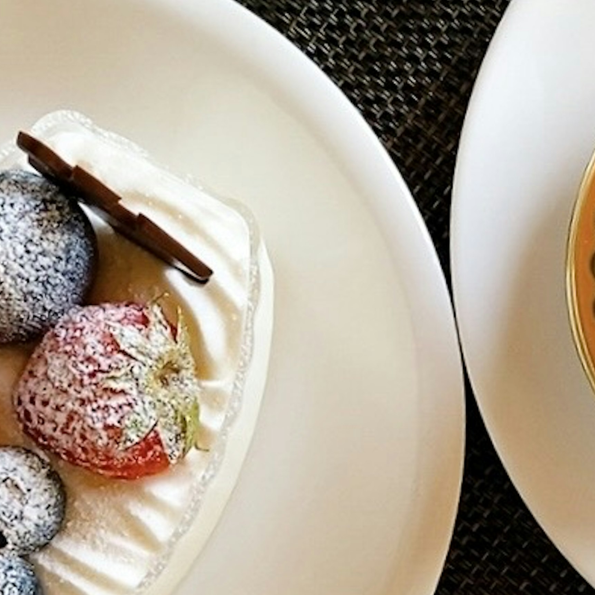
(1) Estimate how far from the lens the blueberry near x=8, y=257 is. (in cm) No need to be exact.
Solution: 34 centimetres
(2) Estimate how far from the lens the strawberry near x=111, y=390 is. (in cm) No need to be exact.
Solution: 34 centimetres
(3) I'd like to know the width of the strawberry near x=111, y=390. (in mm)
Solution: 25 millimetres
